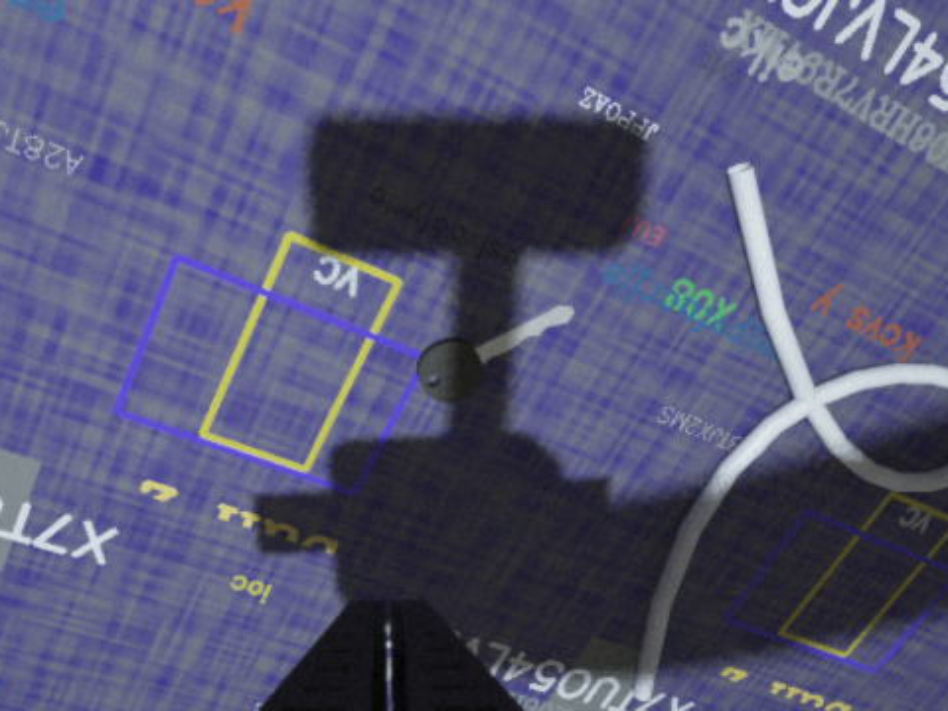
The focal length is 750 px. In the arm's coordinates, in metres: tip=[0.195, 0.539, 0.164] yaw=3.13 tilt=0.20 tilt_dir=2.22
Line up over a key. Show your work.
Key: pixel (471, 360)
Where the gripper would land: (345, 407)
Error right in the picture ~ 0.038 m
Error up in the picture ~ 0.014 m
Picture right, in the arm's axes = (cos(yaw), sin(yaw)) = (cos(3.13), sin(3.13)) = (-1.000, 0.012)
Picture up, in the arm's axes = (-sin(yaw), cos(yaw)) = (-0.012, -1.000)
Move = error right * picture right + error up * picture up = 0.038 * (-1.000, 0.012) + 0.014 * (-0.012, -1.000) = (-0.038, -0.014) m
New position = tip + move = (0.195, 0.539) + (-0.038, -0.014) = (0.157, 0.525) m
Length of the move = sqrt((-0.038)**2 + (-0.014)**2) = 0.040 m
Already lined up (within 0.02 m)? 0.040 >= 0.02, so no
